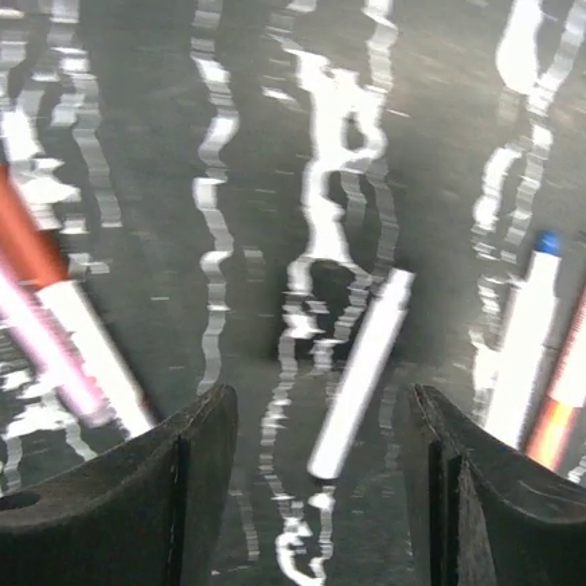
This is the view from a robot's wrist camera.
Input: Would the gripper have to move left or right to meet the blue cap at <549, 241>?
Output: Right
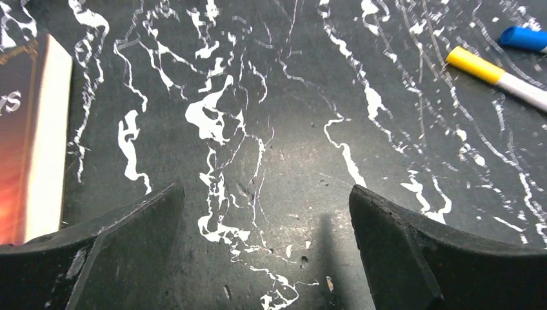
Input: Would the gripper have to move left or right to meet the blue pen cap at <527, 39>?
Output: Right
